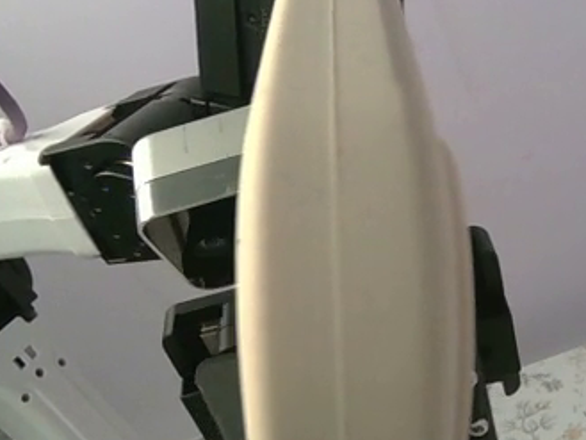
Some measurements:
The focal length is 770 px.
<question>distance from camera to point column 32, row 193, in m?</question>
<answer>0.352 m</answer>
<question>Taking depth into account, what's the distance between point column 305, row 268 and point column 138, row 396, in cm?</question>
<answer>88.4 cm</answer>
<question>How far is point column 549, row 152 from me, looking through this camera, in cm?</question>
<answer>73.6 cm</answer>
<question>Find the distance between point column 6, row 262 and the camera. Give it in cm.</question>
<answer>50.3 cm</answer>
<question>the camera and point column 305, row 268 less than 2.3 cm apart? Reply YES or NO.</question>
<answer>NO</answer>
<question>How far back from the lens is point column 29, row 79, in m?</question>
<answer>0.746 m</answer>
